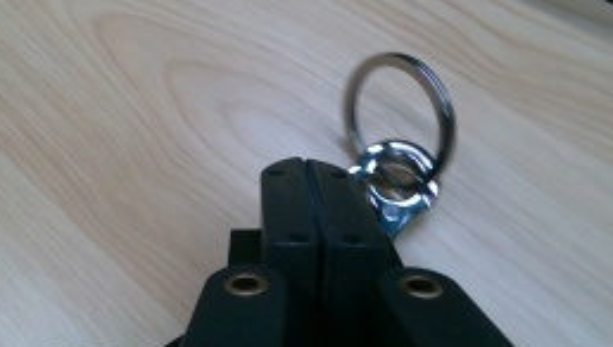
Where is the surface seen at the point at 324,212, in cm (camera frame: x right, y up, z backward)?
(0.3, -0.6, -8.4)

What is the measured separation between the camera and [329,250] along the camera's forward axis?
76 mm

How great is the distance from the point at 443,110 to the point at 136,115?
0.251 ft

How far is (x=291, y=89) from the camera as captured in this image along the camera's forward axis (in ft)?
0.438

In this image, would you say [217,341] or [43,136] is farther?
[43,136]

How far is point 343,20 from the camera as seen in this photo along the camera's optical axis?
0.145m

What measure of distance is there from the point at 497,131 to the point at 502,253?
31mm

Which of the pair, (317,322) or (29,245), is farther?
(29,245)

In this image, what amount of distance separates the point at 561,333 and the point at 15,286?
0.374 ft

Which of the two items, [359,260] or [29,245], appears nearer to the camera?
[359,260]

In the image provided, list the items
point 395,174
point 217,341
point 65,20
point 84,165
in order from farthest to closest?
point 65,20 → point 84,165 → point 395,174 → point 217,341

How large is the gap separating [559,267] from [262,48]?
0.290ft

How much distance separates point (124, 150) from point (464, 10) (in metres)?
0.099

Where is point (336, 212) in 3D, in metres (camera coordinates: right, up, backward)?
(0.005, -0.006, -0.083)

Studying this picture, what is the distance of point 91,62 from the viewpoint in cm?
13.8

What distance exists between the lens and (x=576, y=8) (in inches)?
5.80

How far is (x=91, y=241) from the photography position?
0.369ft

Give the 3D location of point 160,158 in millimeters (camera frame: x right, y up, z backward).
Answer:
(-36, 4, -123)

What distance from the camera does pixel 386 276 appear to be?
7.5 cm

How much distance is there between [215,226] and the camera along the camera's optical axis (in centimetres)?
11.5

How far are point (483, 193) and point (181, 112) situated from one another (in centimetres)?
7.5

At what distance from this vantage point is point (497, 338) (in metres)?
0.063

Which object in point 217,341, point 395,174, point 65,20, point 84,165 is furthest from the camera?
point 65,20
